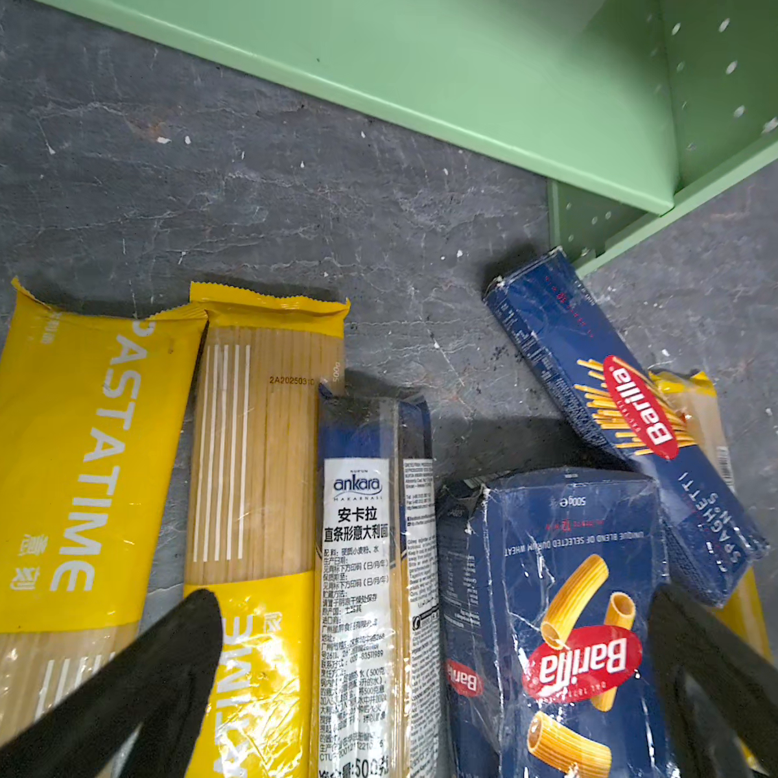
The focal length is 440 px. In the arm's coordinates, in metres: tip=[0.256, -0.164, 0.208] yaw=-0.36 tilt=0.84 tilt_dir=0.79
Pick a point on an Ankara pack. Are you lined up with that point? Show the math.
Ankara pack: at (360, 539)
Spot straight below the gripper: (314, 552)
Error right in the picture ≈ 0.022 m
Error up in the picture ≈ 0.006 m
Picture right, in the arm's axes = (cos(yaw), sin(yaw)) = (cos(-0.36), sin(-0.36)) = (0.936, -0.352)
Picture up, in the arm's axes = (-sin(yaw), cos(yaw)) = (0.352, 0.936)
Move = error right × picture right + error up × picture up = 0.022 × (0.936, -0.352) + 0.006 × (0.352, 0.936) = (0.023, -0.002) m
Goal = tip + move = (0.256, -0.164) + (0.023, -0.002) = (0.279, -0.166) m
Distance to move = √(0.023² + (-0.002)²) = 0.023 m
Lined up (within 0.02 m)? 0.023 ≥ 0.02, so no
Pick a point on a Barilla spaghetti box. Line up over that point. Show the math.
Barilla spaghetti box: at (623, 416)
Spot straight below the gripper: (314, 552)
Error right in the picture ≈ 0.211 m
Error up in the picture ≈ 0.081 m
Picture right, in the arm's axes = (cos(yaw), sin(yaw)) = (cos(-0.36), sin(-0.36)) = (0.936, -0.352)
Picture up, in the arm's axes = (-sin(yaw), cos(yaw)) = (0.352, 0.936)
Move = error right × picture right + error up × picture up = 0.211 × (0.936, -0.352) + 0.081 × (0.352, 0.936) = (0.226, 0.002) m
Goal = tip + move = (0.256, -0.164) + (0.226, 0.002) = (0.482, -0.162) m
Distance to move = √(0.226² + 0.002²) = 0.226 m
Lined up before moving (within 0.02 m)? 0.226 ≥ 0.02, so no
